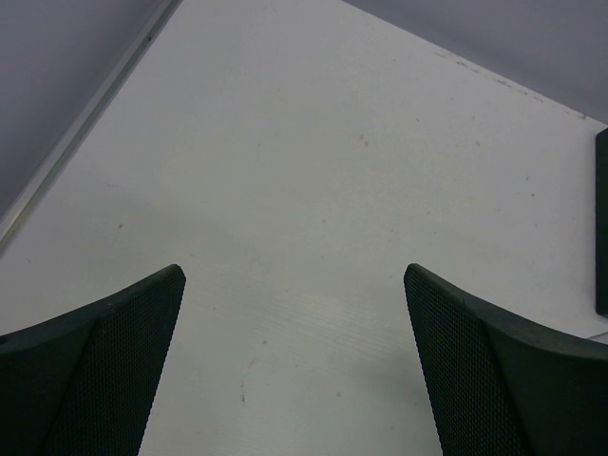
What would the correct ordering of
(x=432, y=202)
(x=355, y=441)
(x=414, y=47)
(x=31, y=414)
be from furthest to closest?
(x=414, y=47) → (x=432, y=202) → (x=355, y=441) → (x=31, y=414)

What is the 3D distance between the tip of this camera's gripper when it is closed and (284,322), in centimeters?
24.7

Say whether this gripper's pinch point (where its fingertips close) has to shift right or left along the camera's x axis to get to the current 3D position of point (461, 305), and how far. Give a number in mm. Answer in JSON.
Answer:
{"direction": "right", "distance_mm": 49}

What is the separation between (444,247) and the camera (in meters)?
0.462

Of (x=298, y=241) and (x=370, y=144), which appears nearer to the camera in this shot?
(x=298, y=241)

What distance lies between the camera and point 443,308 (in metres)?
0.109

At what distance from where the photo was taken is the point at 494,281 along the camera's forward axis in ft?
1.515

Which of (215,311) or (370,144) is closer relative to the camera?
(215,311)

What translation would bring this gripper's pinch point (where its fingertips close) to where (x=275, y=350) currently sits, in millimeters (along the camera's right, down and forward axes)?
(-27, 96, 224)

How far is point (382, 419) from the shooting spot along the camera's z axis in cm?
37.4

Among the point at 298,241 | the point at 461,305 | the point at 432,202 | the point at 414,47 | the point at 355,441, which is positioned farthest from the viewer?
the point at 414,47

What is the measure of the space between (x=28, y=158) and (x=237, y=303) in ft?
0.911

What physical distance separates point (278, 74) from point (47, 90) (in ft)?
0.876

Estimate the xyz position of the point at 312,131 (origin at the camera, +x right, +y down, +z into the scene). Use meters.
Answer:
(0.003, -0.127, 0.475)

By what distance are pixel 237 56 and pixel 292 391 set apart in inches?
16.44

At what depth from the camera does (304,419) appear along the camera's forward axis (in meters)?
0.357

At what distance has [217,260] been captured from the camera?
15.35 inches

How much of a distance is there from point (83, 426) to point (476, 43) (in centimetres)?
69.3

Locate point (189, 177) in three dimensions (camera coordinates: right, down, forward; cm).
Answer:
(-13.5, -6.1, 41.5)

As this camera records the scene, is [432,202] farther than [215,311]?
Yes

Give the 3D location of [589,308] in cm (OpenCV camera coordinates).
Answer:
(36.9, 10.2, 48.3)

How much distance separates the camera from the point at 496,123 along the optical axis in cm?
56.0

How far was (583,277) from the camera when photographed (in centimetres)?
49.8

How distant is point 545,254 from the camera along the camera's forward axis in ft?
1.629

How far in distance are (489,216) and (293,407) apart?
1.147ft

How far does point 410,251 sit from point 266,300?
0.606 ft

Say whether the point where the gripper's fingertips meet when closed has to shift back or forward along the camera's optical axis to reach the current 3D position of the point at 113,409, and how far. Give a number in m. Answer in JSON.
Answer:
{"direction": "back", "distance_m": 0.050}
